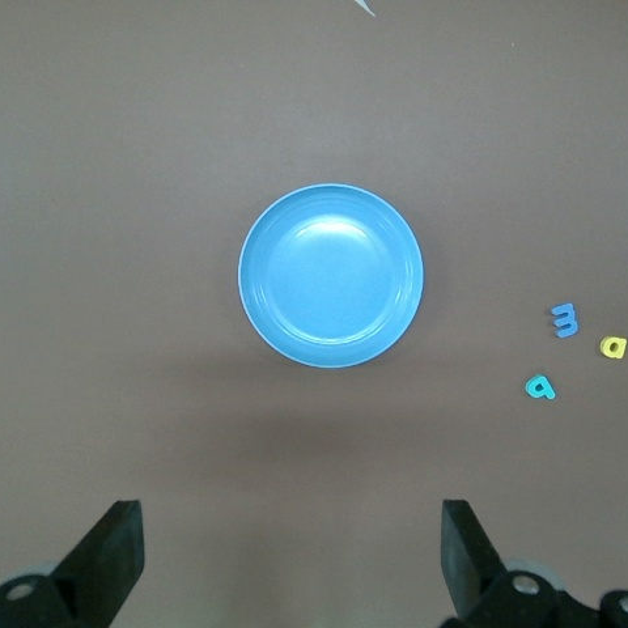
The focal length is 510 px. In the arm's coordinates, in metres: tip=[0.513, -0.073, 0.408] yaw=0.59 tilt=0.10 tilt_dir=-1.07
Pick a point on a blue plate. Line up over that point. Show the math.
Blue plate: pixel (331, 275)
Spot straight below the gripper: (320, 306)
Offset right in the picture ≈ 0.014 m
Offset up in the picture ≈ 0.033 m
Picture right, in the arm's axes = (cos(yaw), sin(yaw)) = (cos(0.59), sin(0.59)) = (0.831, 0.556)
Picture up, in the arm's axes = (-sin(yaw), cos(yaw)) = (-0.556, 0.831)
Move = offset right × picture right + offset up × picture up = 0.014 × (0.831, 0.556) + 0.033 × (-0.556, 0.831) = (-0.007, 0.035) m
New position = tip + move = (0.513, -0.073) + (-0.007, 0.035) = (0.506, -0.038) m
Distance to move = √((-0.007)² + 0.035²) = 0.036 m
Lined up to begin with (within 0.02 m)? 0.036 ≥ 0.02, so no
